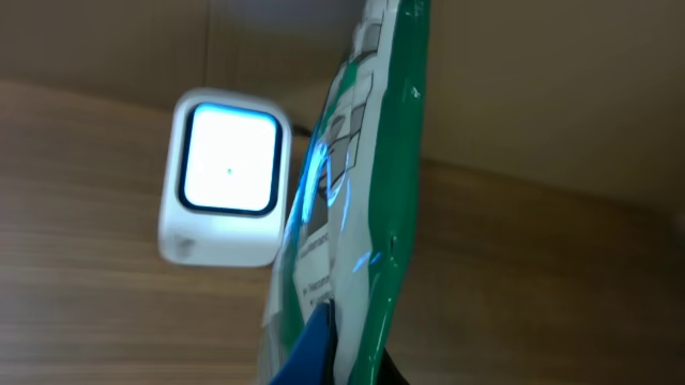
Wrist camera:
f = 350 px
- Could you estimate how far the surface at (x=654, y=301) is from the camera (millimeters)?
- I'd say 470 millimeters.
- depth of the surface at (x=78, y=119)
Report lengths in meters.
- The depth is 0.309 meters.
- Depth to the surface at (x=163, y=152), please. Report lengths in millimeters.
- I'd say 323 millimeters.
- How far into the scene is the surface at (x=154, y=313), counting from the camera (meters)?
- Around 0.265 meters.
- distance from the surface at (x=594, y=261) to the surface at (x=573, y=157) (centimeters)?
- Around 14.8 centimeters, point to point.
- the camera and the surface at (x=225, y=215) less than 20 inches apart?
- yes
